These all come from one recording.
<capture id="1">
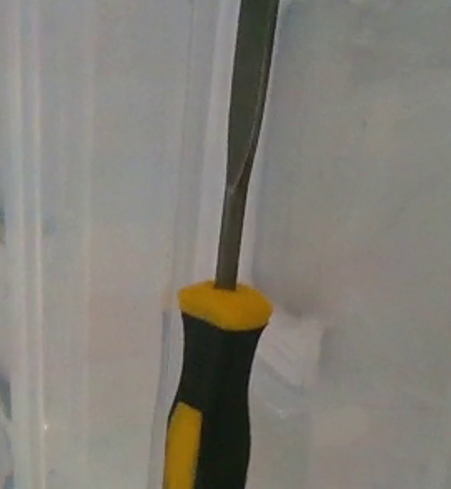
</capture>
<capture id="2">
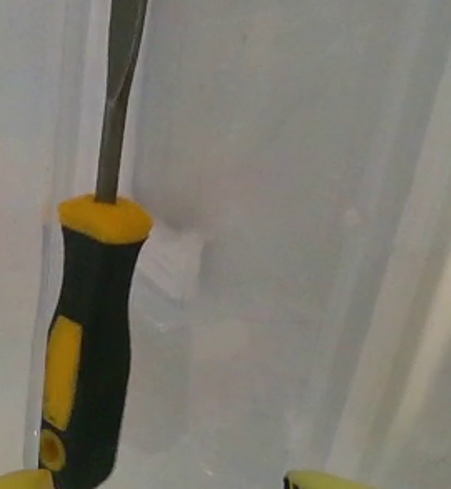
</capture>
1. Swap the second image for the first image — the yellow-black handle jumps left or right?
Right
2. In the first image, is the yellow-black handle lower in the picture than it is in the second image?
Yes
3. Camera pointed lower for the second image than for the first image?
Yes
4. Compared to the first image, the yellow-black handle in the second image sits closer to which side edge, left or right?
Left
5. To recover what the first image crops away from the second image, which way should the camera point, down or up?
Down
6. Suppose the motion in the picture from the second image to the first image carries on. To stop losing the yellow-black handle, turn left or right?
Right
